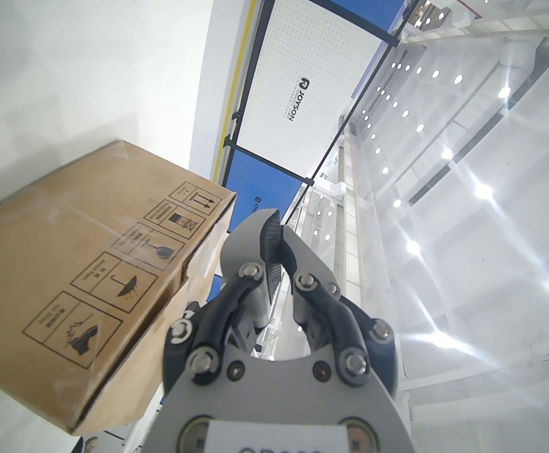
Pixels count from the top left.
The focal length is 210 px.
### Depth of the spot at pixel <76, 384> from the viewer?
The distance between the camera and the spot at pixel <76, 384> comes out to 0.11 metres.

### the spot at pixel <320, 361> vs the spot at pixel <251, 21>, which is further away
Of the spot at pixel <320, 361> and the spot at pixel <251, 21>, the more distant from the viewpoint is the spot at pixel <251, 21>.

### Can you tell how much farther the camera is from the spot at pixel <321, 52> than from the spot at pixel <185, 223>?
From the viewpoint, the spot at pixel <321, 52> is farther than the spot at pixel <185, 223> by approximately 1.50 metres.

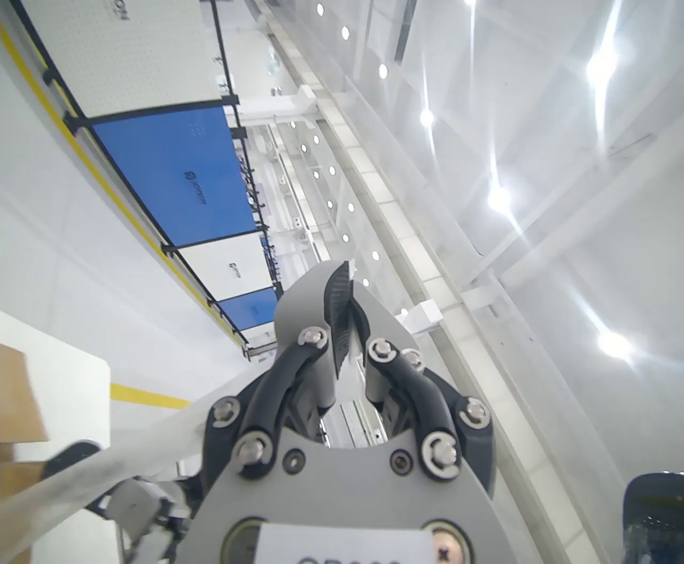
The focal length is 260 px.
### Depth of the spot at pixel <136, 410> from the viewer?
The distance between the camera and the spot at pixel <136, 410> comes out to 1.70 metres.

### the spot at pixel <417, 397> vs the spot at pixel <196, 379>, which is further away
Of the spot at pixel <417, 397> and the spot at pixel <196, 379>, the more distant from the viewpoint is the spot at pixel <196, 379>.

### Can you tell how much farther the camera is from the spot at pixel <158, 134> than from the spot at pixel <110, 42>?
From the viewpoint, the spot at pixel <158, 134> is farther than the spot at pixel <110, 42> by approximately 0.54 metres.

